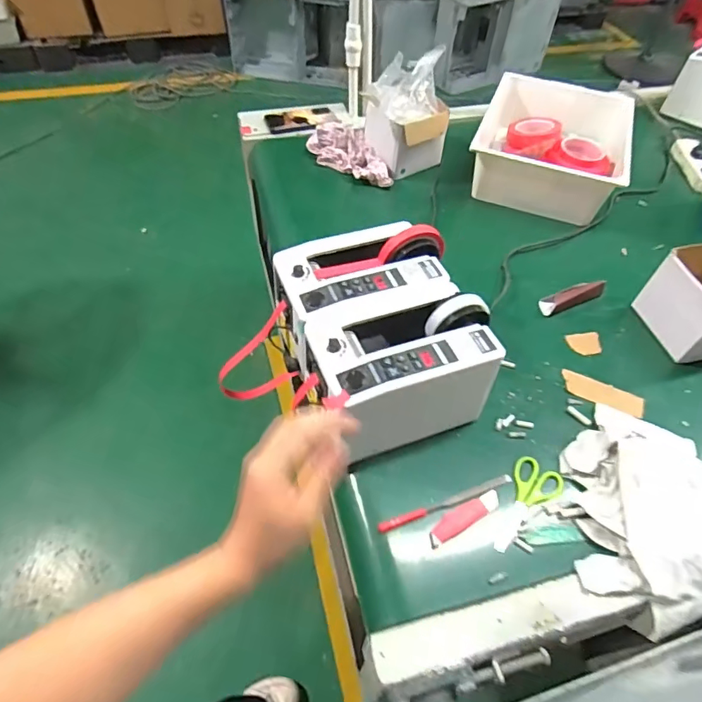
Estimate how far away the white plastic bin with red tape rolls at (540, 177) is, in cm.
102.0
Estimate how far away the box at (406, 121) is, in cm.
98.5
